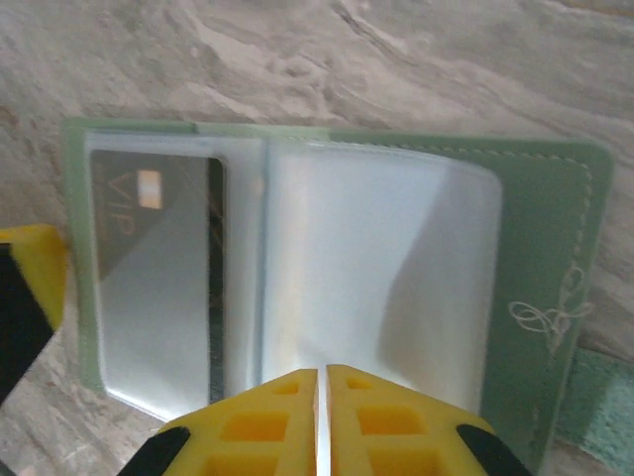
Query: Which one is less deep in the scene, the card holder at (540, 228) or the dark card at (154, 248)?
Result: The card holder, by the look of it.
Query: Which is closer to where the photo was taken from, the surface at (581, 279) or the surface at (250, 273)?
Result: The surface at (581, 279) is nearer.
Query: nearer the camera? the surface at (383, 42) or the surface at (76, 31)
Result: the surface at (383, 42)
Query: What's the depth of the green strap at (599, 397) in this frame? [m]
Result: 0.081 m.
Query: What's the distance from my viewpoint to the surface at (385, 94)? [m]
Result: It's 0.091 m away.
